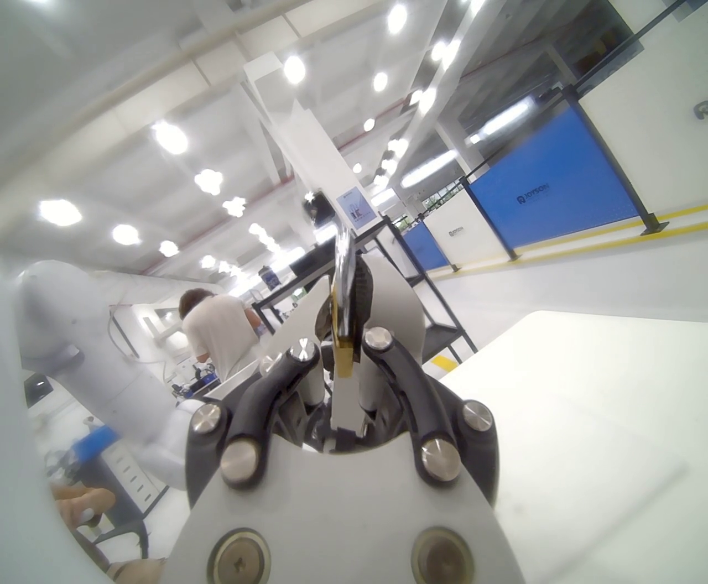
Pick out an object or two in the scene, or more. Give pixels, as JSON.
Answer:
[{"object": "lock", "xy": [343, 354]}, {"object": "shackle", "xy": [342, 251]}]

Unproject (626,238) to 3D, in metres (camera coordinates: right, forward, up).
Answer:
(1.983, 1.809, 0.278)

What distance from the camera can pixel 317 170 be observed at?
3.575 meters

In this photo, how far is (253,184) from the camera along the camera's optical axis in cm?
515.6

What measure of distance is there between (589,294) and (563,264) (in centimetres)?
66.1

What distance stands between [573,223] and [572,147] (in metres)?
0.670

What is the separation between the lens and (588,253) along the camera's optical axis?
2.045 meters

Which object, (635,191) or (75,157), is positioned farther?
(75,157)

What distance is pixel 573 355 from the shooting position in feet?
1.473

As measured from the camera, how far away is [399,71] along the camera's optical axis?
4317mm

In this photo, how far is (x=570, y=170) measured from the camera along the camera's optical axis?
199.1 cm

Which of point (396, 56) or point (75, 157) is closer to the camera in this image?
point (75, 157)

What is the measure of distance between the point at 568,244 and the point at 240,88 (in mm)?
4031

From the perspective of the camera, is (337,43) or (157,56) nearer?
(157,56)

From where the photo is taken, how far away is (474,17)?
351.4 centimetres

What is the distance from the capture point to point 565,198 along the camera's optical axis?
7.108ft

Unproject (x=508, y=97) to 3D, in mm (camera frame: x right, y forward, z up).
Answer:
(3606, 5942, 4169)

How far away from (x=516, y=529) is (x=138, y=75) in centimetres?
411.2
